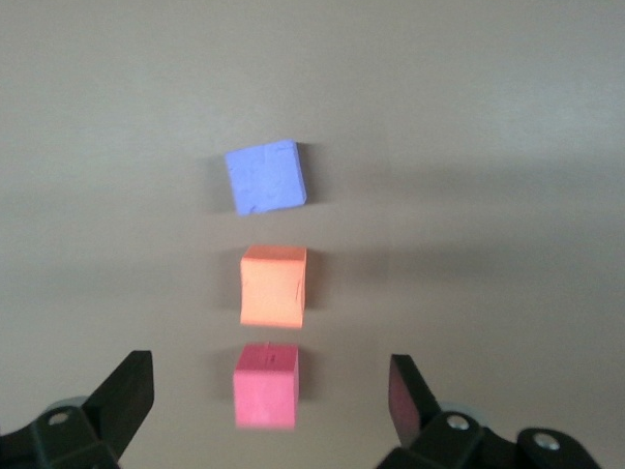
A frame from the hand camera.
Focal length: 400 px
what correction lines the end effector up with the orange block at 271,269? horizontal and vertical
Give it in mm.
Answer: 14 mm left, then 3 mm up
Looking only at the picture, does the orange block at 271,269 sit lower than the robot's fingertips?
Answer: no
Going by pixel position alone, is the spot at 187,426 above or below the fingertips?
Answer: below
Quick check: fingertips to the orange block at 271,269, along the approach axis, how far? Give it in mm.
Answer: 207 mm
